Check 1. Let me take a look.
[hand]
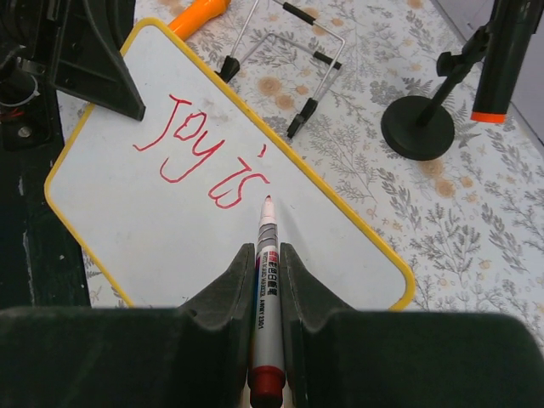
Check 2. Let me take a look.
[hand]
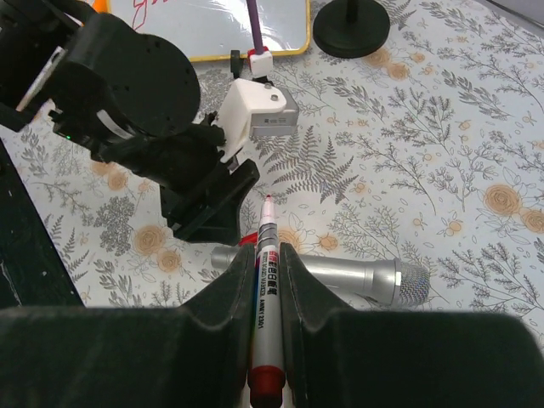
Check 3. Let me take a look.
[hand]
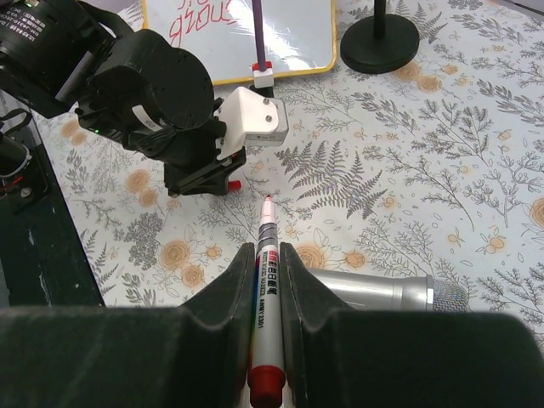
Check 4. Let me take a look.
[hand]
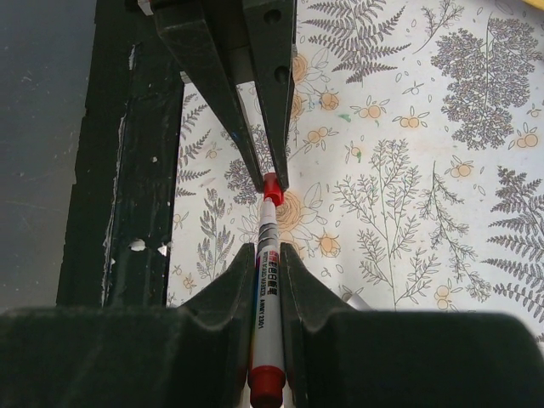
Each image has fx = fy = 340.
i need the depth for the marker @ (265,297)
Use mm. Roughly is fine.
113
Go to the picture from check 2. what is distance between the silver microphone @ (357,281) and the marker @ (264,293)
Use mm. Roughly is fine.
249
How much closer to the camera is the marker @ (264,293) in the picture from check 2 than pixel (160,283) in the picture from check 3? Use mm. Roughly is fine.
307
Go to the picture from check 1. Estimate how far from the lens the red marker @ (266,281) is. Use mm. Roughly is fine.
117
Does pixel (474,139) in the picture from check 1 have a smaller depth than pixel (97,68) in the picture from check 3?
no
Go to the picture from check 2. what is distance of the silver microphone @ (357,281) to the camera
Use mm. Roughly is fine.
341
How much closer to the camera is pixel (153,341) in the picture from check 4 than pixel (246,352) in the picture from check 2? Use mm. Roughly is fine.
55
